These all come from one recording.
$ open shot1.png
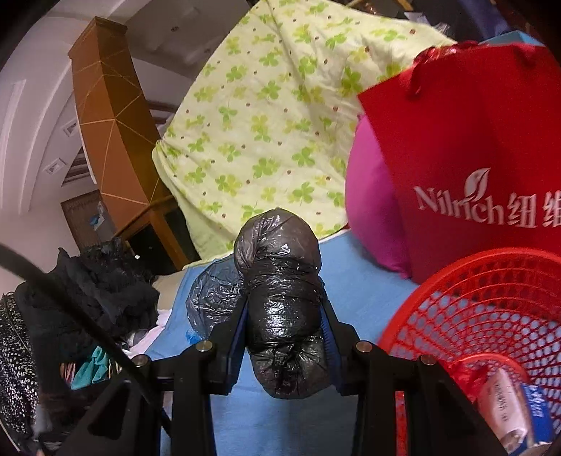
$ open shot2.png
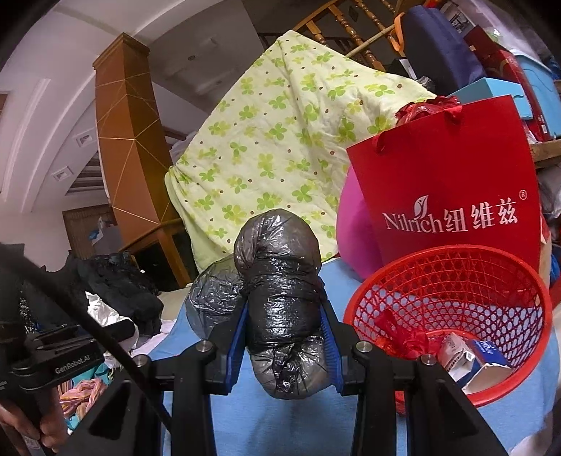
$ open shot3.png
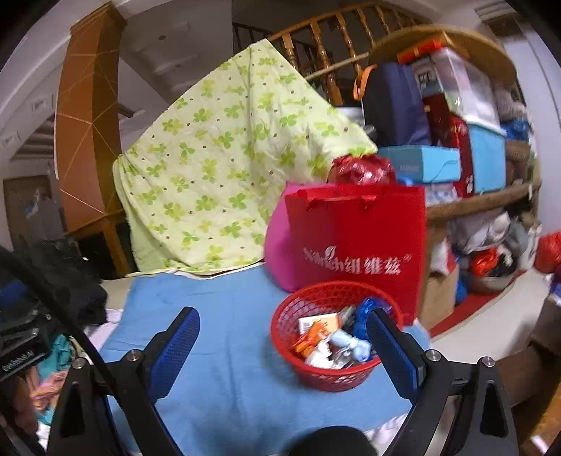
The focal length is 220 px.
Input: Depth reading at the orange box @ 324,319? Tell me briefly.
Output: The depth of the orange box @ 324,319 is 39.7 cm.
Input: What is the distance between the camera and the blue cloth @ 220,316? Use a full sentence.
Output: The camera sees the blue cloth @ 220,316 at a depth of 64.8 cm.
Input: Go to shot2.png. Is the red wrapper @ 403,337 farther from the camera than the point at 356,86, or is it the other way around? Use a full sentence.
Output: From the camera's viewpoint, the farther of the red wrapper @ 403,337 and the point at 356,86 is the point at 356,86.
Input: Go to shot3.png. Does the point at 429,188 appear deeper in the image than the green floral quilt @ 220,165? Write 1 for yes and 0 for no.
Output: 0
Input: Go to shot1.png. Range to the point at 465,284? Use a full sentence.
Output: From the lens, the point at 465,284 is about 14.7 cm away.
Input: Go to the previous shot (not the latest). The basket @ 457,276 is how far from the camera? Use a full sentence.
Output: The distance between the lens and the basket @ 457,276 is 23.5 cm.
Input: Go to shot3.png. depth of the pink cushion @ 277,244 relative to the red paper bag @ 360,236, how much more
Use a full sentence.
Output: The depth of the pink cushion @ 277,244 exceeds that of the red paper bag @ 360,236 by 31.4 cm.
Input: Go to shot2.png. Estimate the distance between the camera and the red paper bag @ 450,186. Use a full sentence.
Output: The camera sees the red paper bag @ 450,186 at a depth of 23.3 cm.
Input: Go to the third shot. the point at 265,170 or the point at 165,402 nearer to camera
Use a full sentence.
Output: From the camera's viewpoint, the closer of the point at 265,170 and the point at 165,402 is the point at 165,402.
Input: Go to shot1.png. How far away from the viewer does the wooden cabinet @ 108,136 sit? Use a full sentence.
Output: The photo places the wooden cabinet @ 108,136 at a depth of 90.6 cm.
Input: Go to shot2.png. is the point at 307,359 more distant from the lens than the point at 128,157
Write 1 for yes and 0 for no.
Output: 0
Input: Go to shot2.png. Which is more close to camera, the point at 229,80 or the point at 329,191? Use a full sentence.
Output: In the comparison between the point at 229,80 and the point at 329,191, the closer to the camera is the point at 329,191.
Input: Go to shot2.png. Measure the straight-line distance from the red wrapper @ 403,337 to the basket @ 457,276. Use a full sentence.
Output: The Euclidean distance from the red wrapper @ 403,337 to the basket @ 457,276 measures 12.2 cm.
